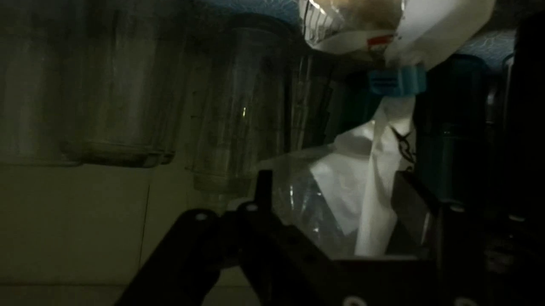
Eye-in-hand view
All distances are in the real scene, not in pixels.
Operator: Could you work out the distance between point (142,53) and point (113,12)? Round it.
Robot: 0.03 meters
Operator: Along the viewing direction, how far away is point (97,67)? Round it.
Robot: 0.21 meters
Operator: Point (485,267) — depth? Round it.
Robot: 0.08 meters
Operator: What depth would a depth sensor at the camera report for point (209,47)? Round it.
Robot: 0.31 meters
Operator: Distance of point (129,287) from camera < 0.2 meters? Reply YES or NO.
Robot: YES
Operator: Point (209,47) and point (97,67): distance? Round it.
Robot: 0.12 meters
